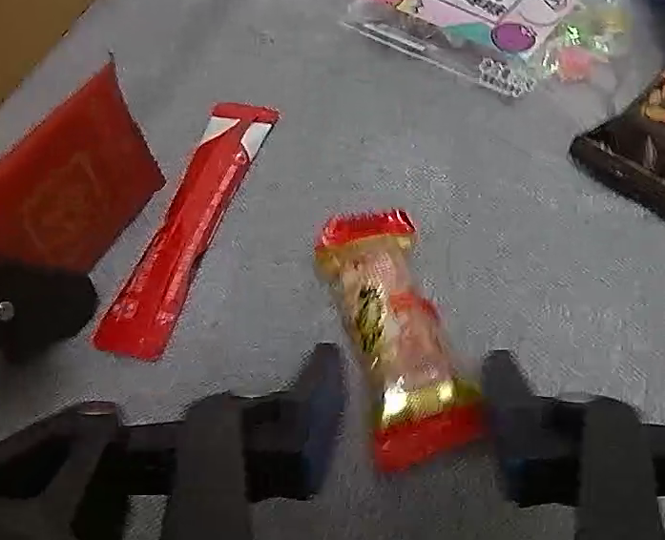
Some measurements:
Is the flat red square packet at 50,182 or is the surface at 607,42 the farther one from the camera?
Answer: surface at 607,42
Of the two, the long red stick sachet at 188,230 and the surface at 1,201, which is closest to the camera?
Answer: surface at 1,201
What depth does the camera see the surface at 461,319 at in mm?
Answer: 189
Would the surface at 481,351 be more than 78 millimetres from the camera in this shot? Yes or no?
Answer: Yes.
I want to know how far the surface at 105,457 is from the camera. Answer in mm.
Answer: 85
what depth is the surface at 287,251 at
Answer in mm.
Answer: 214
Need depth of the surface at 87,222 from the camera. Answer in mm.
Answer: 210
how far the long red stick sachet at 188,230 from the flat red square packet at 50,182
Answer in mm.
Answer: 47
